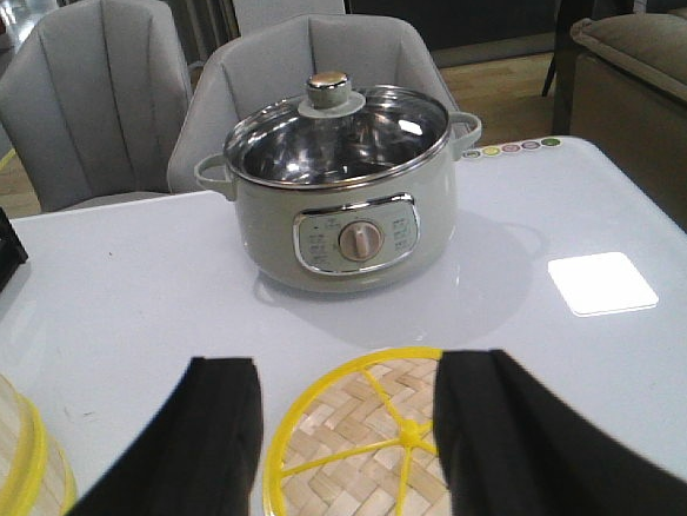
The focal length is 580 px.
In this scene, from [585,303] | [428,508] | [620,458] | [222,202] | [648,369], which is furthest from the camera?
[222,202]

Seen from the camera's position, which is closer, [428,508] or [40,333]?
[428,508]

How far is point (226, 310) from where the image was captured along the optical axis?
2.027 ft

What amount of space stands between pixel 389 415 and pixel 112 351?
0.31 meters

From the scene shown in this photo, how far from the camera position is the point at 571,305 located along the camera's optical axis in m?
0.56

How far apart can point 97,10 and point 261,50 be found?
0.66m

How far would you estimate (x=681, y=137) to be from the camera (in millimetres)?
1212

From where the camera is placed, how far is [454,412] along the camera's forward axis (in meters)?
0.09

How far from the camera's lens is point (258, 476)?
0.45 meters

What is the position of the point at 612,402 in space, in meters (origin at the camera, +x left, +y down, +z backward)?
(-0.213, 0.114, -0.471)

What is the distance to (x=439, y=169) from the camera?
22.17 inches

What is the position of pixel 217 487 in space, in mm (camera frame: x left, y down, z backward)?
(16, 29, -75)

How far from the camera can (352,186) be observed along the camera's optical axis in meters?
0.52

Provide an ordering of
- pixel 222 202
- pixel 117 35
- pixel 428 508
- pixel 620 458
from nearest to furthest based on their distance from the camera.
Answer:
pixel 620 458, pixel 428 508, pixel 222 202, pixel 117 35

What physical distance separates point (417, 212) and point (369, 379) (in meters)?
0.17

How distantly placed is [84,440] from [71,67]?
115.4 centimetres

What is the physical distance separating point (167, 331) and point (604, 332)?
1.384 feet

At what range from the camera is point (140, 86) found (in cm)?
136.4

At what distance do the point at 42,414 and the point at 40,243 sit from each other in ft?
1.06

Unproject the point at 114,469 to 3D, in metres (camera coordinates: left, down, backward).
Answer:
(0.030, 0.028, -0.078)

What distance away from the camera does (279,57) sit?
94.6 cm

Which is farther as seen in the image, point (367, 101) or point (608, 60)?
point (608, 60)

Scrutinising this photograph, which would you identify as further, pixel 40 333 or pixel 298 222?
pixel 40 333
